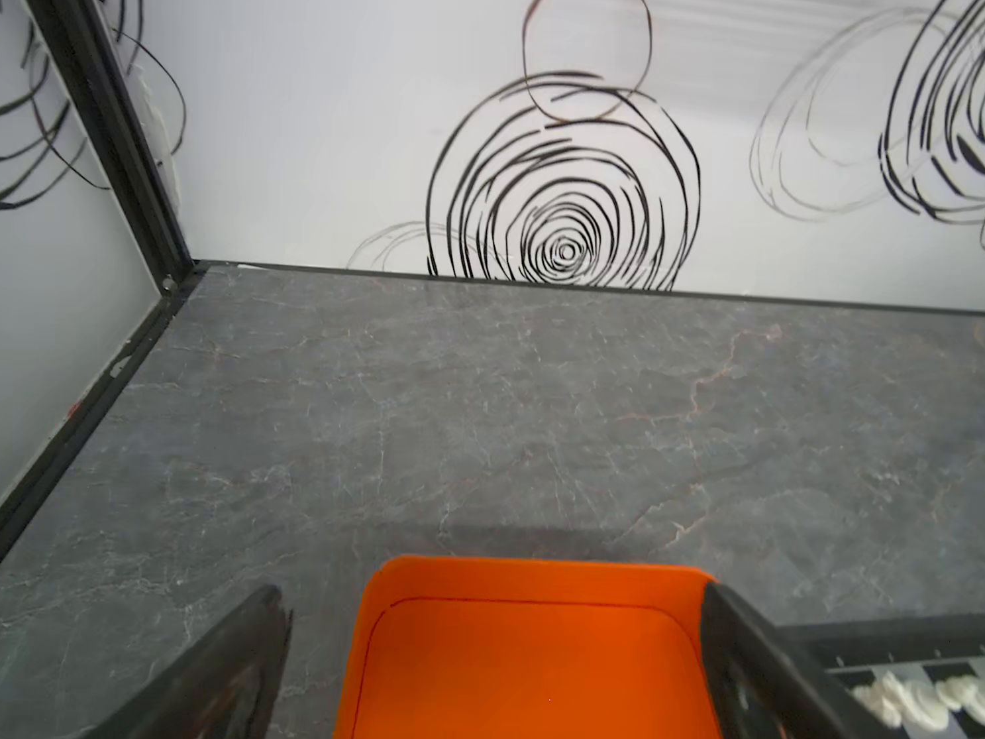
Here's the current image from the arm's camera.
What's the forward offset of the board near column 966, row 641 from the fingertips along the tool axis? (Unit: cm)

about 9.6 cm

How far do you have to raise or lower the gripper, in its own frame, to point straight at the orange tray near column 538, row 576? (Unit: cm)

down: 11.5 cm

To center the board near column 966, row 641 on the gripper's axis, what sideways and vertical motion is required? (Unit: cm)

right: 27.7 cm / down: 17.0 cm

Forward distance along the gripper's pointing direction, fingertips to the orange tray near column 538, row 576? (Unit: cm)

about 9.7 cm

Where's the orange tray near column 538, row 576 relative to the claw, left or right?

right

